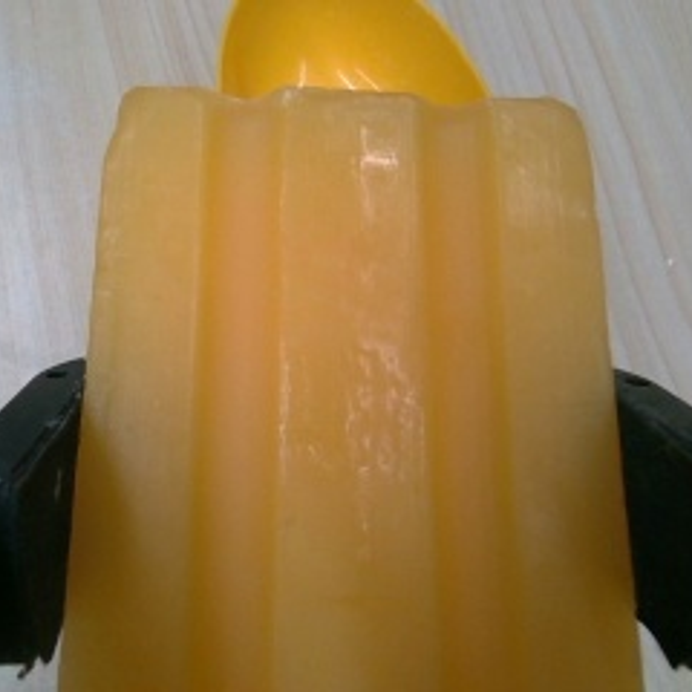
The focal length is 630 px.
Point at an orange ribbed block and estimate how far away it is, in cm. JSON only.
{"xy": [353, 523], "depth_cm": 7.6}
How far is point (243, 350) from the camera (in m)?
0.080
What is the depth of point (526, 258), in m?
0.082
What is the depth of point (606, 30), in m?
0.244
